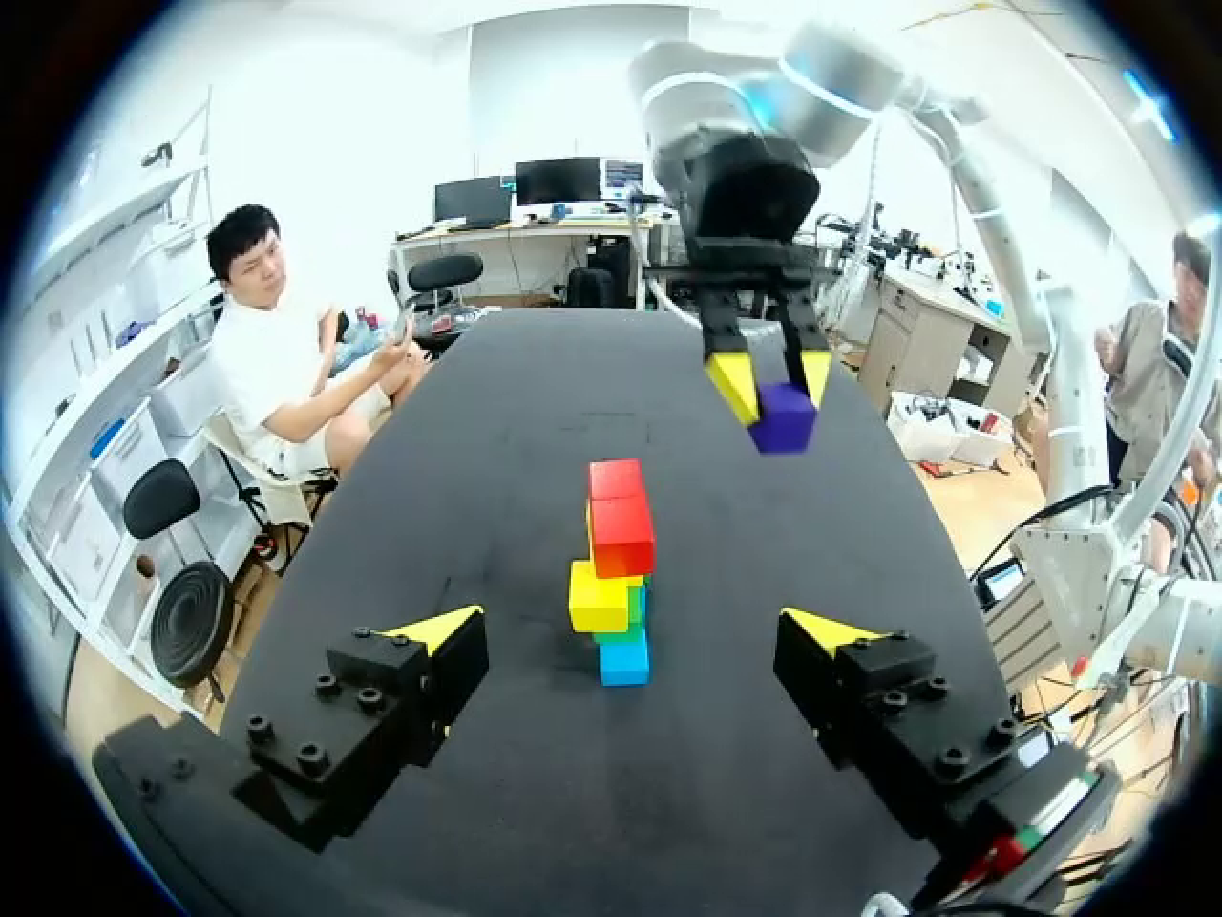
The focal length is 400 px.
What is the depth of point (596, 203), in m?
2.461
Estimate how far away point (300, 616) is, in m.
0.250
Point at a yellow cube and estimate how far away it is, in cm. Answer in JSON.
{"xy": [596, 600], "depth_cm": 20.2}
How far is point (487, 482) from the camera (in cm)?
38.9
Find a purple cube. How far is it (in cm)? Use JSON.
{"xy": [783, 428], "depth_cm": 21.1}
